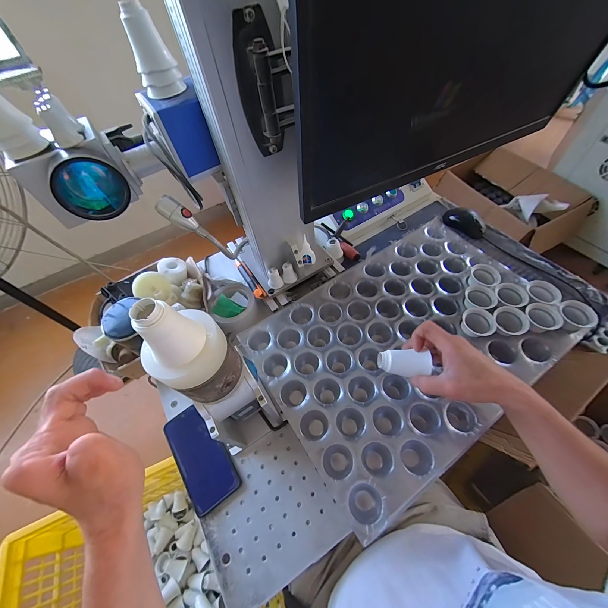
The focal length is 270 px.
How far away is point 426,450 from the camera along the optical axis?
39.6cm

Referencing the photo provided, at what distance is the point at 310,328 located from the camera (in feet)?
1.697

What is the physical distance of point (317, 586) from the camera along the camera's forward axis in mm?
442

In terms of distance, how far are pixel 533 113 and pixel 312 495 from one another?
2.393 feet

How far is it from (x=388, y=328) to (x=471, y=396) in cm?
20.2

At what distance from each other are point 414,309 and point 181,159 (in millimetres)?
492

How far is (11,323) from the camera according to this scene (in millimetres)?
1738

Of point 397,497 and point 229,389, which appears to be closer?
point 229,389

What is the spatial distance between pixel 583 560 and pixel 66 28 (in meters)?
2.556

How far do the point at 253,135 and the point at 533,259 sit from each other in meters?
0.682

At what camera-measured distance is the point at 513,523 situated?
0.590m

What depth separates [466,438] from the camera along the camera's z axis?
15.73 inches

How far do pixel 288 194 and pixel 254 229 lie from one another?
86 mm

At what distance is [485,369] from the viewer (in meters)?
0.328

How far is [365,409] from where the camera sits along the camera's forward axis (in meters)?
0.429

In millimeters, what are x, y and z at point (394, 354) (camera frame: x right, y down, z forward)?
(130, 73, 381)

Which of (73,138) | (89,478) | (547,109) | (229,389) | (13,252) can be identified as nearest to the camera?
(89,478)

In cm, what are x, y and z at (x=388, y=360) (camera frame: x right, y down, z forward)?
(12.0, 8.1, 38.1)

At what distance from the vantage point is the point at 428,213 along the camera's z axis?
0.742 m

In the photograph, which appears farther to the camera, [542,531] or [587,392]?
[587,392]

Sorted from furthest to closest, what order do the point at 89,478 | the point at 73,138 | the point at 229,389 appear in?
the point at 73,138 → the point at 229,389 → the point at 89,478

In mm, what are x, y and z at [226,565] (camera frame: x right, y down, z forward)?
(-110, 373, 380)

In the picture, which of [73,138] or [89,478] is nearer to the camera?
[89,478]
